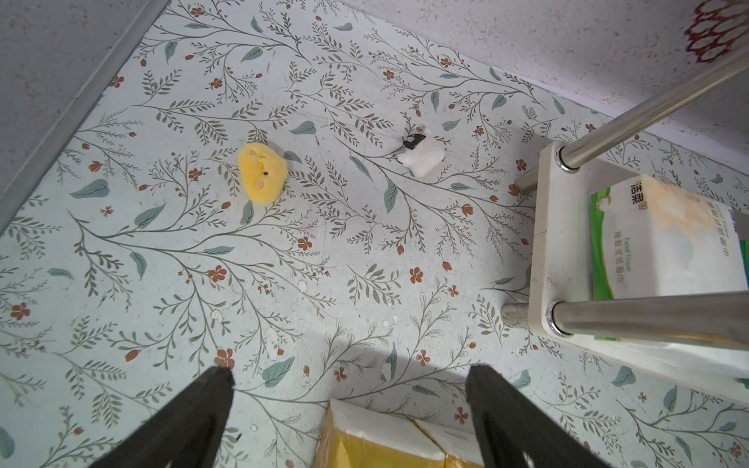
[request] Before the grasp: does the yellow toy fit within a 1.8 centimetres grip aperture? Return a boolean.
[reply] False
